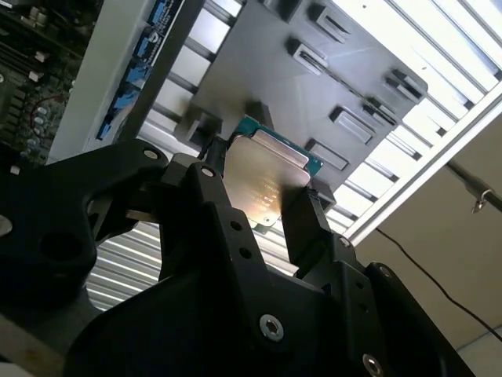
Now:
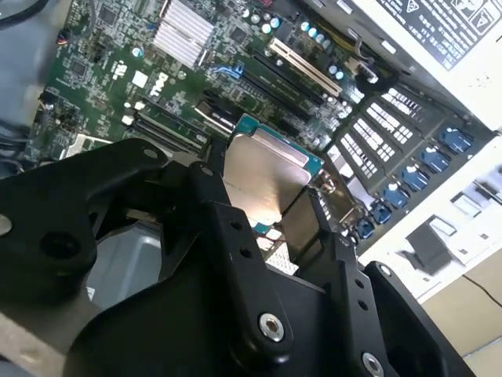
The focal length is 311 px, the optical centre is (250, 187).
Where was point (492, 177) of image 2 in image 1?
[379, 88]
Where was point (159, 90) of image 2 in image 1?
out of view
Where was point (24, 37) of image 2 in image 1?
out of view
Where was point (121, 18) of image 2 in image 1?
out of view
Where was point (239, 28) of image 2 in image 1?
out of view
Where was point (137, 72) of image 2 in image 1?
out of view
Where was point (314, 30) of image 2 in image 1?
out of view
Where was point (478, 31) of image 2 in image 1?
out of view
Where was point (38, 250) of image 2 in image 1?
on the gripper
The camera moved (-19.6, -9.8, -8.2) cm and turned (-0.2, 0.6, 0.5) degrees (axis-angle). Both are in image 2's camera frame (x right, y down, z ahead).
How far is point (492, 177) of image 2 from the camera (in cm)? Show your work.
Same point in image 1: (379, 88)
Lens distortion: small
Corrected for the turn = (379, 88) rotated by (0.2, -0.6, -0.5) degrees = (374, 86)
Parallax in x = 374 - 492 = -118 px
Pixels from centre = 374 - 250 = 124 px
Depth = (focal length * move right - pixels from centre * move ahead) / parallax = (311 * (-19.6) - 124 * (-8.2)) / (-118) = (-6095.6 - (-1016.8)) / (-118) = -5078.8 / (-118) = 43.0 cm
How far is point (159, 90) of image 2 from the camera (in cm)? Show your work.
Same point in image 1: out of view, so can't triangulate
Estimated depth ~ 31.7 cm
